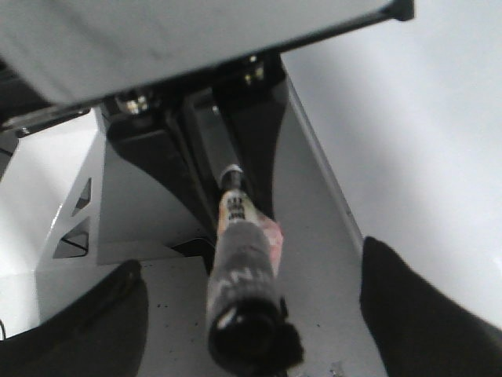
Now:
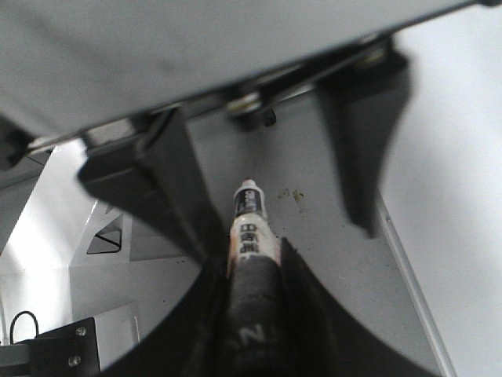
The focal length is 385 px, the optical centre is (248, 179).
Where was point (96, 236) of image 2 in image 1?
[62, 240]
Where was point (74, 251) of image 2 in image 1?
[39, 256]
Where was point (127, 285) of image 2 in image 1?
hidden
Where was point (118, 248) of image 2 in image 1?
[84, 252]
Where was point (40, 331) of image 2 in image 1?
[7, 336]
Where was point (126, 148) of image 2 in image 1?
moved
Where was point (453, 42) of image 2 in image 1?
[402, 46]
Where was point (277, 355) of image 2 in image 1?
on the gripper
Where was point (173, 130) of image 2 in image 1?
moved
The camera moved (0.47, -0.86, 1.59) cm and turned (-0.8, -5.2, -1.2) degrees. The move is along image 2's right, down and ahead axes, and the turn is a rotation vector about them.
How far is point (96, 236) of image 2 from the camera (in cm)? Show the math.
Same point in image 1: (62, 240)
Lens distortion: small
With the camera's turn undone = (62, 240) rotated by (0.8, 5.2, 1.2) degrees = (103, 229)
Shift in x = 103 − 96 = 7 px, too small to triangulate
Depth by eye ≈ 54.2 cm
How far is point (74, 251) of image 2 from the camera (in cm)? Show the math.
Same point in image 1: (39, 256)
Lens distortion: small
With the camera's turn undone = (39, 256) rotated by (0.8, 5.2, 1.2) degrees = (81, 243)
Shift in y = 243 − 251 = -8 px, too small to triangulate
Depth by eye ≈ 51.2 cm
